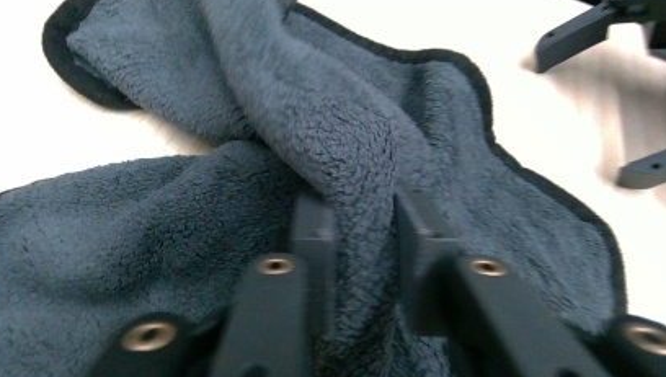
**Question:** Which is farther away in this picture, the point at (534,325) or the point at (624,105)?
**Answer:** the point at (624,105)

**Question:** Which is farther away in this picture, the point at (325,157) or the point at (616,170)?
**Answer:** the point at (616,170)

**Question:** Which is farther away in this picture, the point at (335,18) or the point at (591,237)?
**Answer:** the point at (335,18)

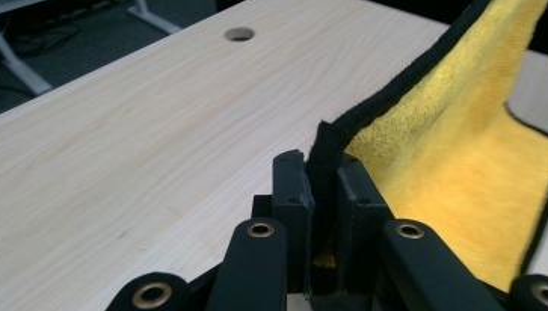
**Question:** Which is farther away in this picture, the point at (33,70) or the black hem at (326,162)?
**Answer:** the point at (33,70)

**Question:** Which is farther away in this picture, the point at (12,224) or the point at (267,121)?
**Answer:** the point at (267,121)

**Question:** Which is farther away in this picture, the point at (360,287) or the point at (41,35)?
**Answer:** the point at (41,35)

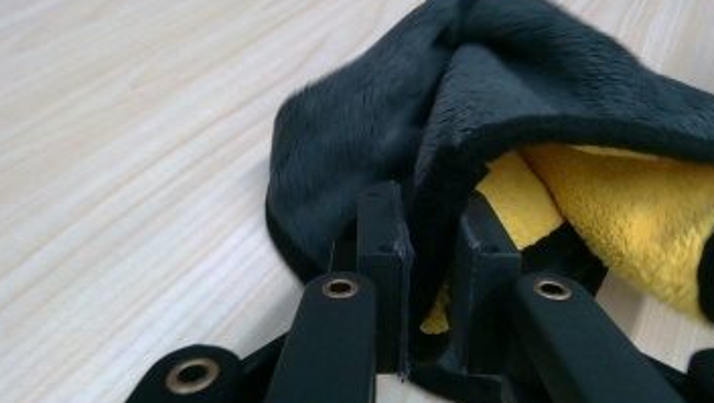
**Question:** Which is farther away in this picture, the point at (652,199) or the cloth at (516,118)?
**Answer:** the point at (652,199)

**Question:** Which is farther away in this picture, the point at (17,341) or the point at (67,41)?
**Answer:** the point at (67,41)

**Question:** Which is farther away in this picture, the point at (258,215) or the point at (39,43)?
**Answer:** the point at (39,43)

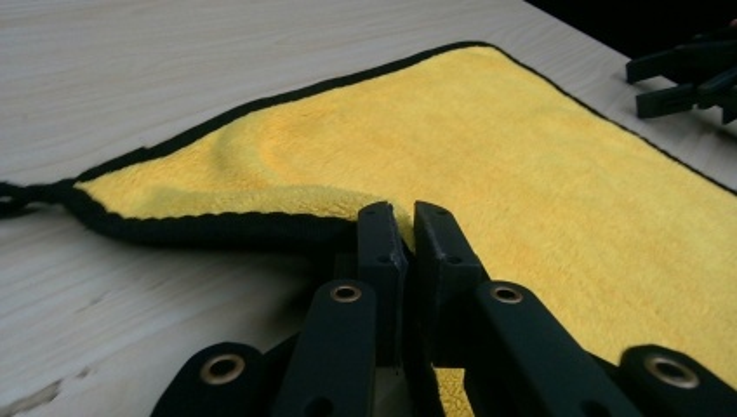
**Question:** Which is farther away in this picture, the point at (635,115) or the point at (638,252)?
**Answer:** the point at (635,115)

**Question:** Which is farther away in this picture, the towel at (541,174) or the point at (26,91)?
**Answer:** the towel at (541,174)

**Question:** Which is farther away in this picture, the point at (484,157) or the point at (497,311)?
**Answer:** the point at (484,157)

